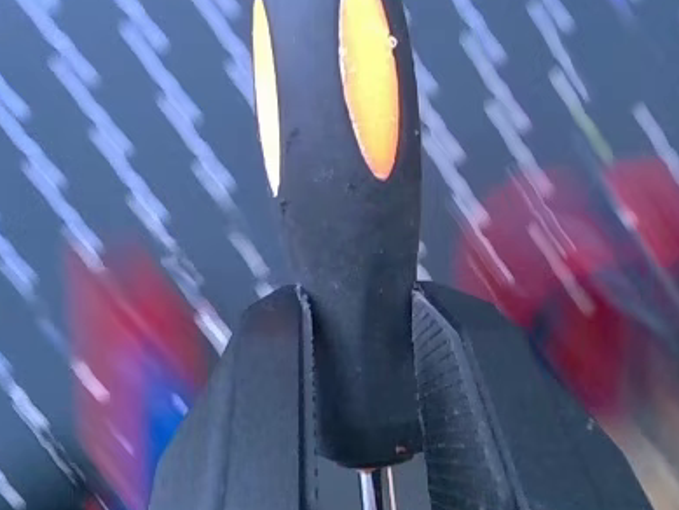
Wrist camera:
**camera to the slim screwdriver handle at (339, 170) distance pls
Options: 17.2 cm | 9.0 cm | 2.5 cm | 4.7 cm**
9.0 cm

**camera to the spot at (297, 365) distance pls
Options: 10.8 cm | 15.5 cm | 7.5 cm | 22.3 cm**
7.5 cm

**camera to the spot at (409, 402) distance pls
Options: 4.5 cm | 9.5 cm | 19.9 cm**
9.5 cm

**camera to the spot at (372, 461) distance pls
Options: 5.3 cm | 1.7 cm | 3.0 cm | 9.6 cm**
9.6 cm

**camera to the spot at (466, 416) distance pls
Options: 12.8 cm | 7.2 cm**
7.2 cm

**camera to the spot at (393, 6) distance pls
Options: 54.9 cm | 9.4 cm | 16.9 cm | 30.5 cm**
9.4 cm

